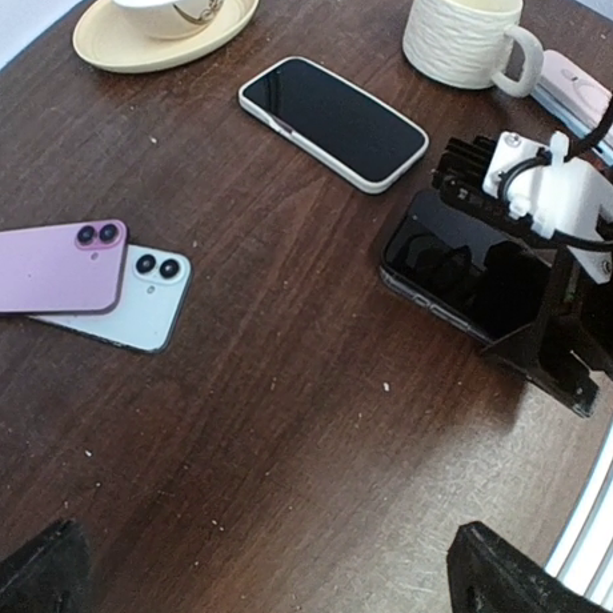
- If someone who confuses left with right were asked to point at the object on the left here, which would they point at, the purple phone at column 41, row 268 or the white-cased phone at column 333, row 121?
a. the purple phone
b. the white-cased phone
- b. the white-cased phone
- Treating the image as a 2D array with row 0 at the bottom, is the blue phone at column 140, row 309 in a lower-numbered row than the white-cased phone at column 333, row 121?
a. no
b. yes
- b. yes
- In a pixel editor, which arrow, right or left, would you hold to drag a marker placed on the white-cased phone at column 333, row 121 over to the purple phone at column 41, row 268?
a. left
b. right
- a. left
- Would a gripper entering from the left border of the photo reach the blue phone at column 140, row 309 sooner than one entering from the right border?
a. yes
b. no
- a. yes
